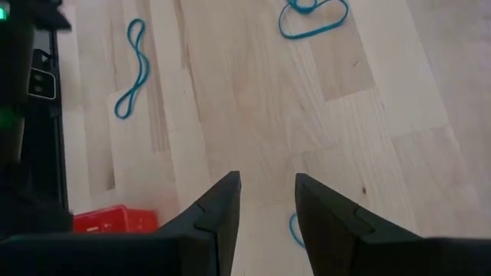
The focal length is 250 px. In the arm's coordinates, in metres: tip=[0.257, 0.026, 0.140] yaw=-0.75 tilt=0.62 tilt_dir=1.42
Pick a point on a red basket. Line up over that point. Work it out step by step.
Red basket: at (116, 218)
Spot straight below the gripper: (312, 177)
Gap right in the image ~ -0.188 m
Gap up in the image ~ -0.042 m
Image right, in the arm's axes = (cos(yaw), sin(yaw)) = (cos(-0.75), sin(-0.75)) = (0.732, -0.682)
Image up, in the arm's axes = (-sin(yaw), cos(yaw)) = (0.682, 0.732)
Move = gap right * image right + gap up * image up = -0.188 * (0.732, -0.682) + (-0.042) * (0.682, 0.732) = (-0.166, 0.097) m
New position = tip + move = (0.257, 0.026) + (-0.166, 0.097) = (0.091, 0.123) m
Distance to move = sqrt((-0.166)**2 + 0.097**2) = 0.192 m
Lined up before the move (within 0.02 m)? 0.192 >= 0.02, so no
